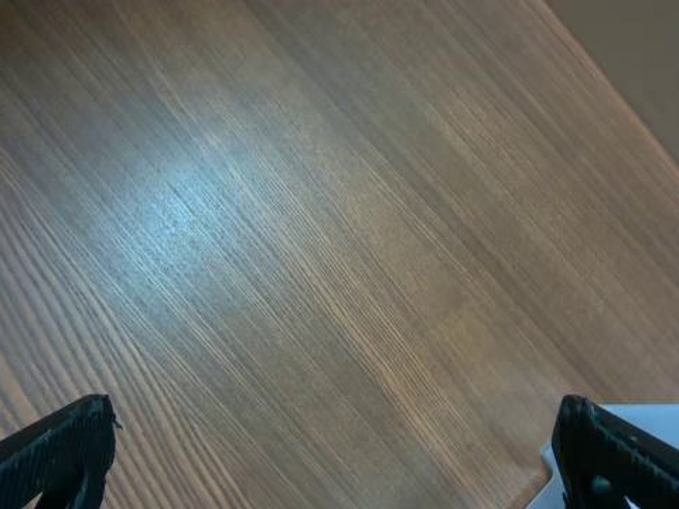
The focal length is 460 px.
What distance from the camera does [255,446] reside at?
31.8 centimetres

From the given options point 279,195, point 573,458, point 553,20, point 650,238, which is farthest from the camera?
point 553,20

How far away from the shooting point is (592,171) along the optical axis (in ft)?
1.430

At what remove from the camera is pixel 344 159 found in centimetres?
38.3

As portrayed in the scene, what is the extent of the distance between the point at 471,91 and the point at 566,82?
0.108m

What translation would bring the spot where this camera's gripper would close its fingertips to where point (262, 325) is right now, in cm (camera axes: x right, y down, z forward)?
(-5.6, 1.9, 24.3)

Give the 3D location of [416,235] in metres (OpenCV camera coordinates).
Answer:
(0.064, -0.016, 0.381)

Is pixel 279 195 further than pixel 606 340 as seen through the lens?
No

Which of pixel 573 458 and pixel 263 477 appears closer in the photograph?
pixel 573 458

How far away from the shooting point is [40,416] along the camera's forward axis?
0.294m

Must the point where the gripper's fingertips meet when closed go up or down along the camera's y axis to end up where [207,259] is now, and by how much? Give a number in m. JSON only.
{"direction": "up", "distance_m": 0.030}

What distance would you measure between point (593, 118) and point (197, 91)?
37.5cm

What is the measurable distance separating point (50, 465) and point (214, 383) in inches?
10.09

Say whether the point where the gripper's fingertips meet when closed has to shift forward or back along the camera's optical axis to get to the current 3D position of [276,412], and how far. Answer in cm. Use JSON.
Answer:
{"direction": "forward", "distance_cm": 23.1}

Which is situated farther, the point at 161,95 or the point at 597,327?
the point at 597,327

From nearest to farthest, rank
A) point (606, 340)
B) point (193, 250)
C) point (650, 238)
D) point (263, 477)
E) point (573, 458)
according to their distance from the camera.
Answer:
1. point (573, 458)
2. point (263, 477)
3. point (193, 250)
4. point (606, 340)
5. point (650, 238)

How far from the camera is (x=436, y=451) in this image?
1.128 feet

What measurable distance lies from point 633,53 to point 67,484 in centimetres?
53.3

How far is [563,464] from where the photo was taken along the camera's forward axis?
92mm

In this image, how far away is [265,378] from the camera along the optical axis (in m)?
0.330

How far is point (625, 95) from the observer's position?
460mm

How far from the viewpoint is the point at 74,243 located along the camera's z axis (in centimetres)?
32.2

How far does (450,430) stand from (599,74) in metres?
0.385

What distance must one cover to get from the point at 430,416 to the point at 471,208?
17.6cm

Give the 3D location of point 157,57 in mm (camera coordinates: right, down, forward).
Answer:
(-146, -159, 368)

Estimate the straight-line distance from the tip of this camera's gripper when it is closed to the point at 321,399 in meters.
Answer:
0.251

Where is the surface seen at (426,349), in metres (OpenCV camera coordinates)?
(0.068, 0.075, 0.361)
